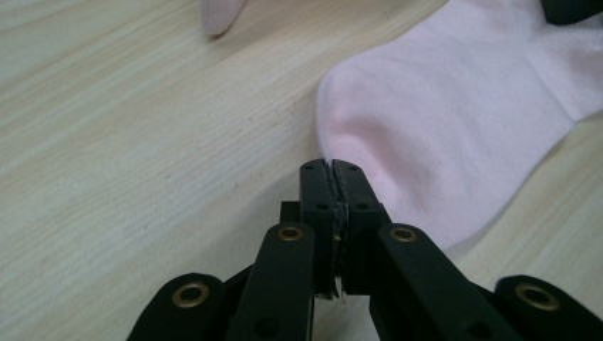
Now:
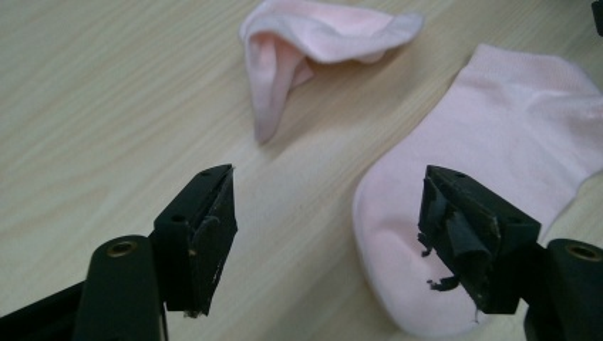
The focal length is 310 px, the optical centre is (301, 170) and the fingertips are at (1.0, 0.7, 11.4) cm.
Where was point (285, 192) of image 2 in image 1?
[232, 98]
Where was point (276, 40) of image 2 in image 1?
out of view
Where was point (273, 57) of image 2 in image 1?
out of view
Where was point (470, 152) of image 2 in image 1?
[461, 67]
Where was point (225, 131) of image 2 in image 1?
[165, 19]
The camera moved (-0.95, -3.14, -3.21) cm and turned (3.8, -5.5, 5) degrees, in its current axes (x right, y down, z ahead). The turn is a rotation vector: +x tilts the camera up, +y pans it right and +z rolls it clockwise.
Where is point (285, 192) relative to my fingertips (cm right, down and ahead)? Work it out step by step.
In image 1: (232, 98)
Lens distortion: small
With the camera's turn undone = (232, 98) rotated by (-3.8, 5.5, -5) degrees = (258, 125)
Shift in y = 125 − 192 = -67 px
Pixels from centre = 125 − 170 = -45 px
Depth = (focal length × move down − pixels from centre × move ahead) ÷ shift = (310 × (-3.14) − (-45) × (-3.21)) ÷ (-67) = (-973.4 − 144.45) ÷ (-67) = -1117.85 ÷ (-67) = 16.7 cm
Right of the camera = (x − centre x) × depth ÷ focal length = (285 − 301) × 16.7 ÷ 310 = -0.9 cm
Down from the camera = (y − centre y) × depth ÷ focal length = (192 − 170) × 16.7 ÷ 310 = 1.2 cm
Offset = (right, down, depth) − fingertips = (-0.9, 1.2, 16.7) − (1.0, 0.7, 11.4) = (-1.9, 0.5, 5.3) cm
Between the fingers? no
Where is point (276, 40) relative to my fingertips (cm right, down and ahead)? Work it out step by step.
In image 1: out of view, so can't triangulate
Estimated depth ≈ 15.3 cm
Right of the camera = (x − centre x) × depth ÷ focal length = (276 − 301) × 15.3 ÷ 310 = -1.2 cm
Down from the camera = (y − centre y) × depth ÷ focal length = (40 − 170) × 15.3 ÷ 310 = -6.4 cm
Offset = (right, down, depth) − fingertips = (-1.2, -6.4, 15.3) − (1.0, 0.7, 11.4) = (-2.2, -7.1, 3.9) cm
Between the fingers? no
